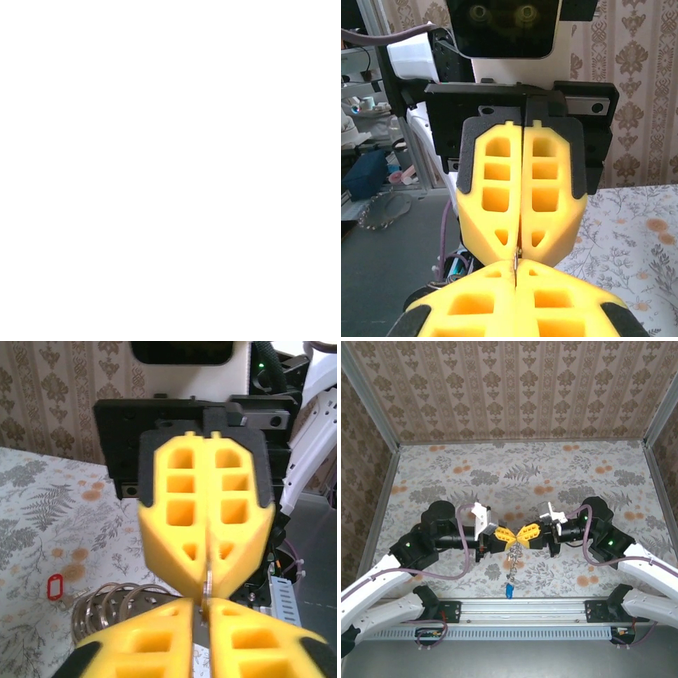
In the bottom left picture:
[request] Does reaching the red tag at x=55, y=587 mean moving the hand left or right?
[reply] left
